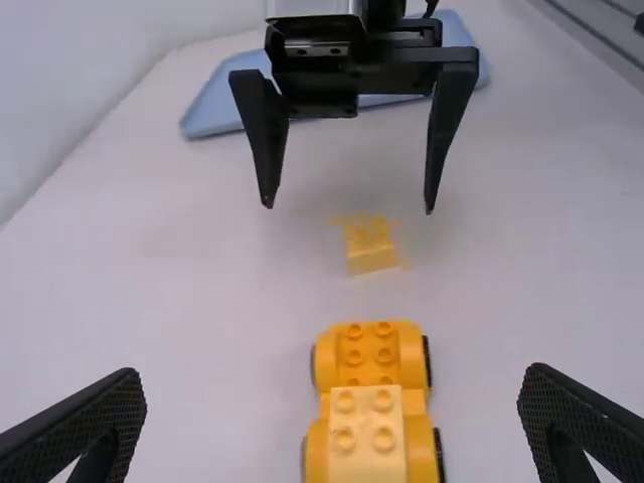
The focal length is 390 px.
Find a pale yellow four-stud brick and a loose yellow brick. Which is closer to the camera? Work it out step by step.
Pale yellow four-stud brick: at (365, 436), depth ≈ 16.0 cm
Loose yellow brick: at (370, 253), depth ≈ 26.5 cm
Comparison: 16.0 < 26.5
Closer to the camera: pale yellow four-stud brick
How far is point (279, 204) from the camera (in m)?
0.35
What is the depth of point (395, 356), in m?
0.20
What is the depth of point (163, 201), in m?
0.40
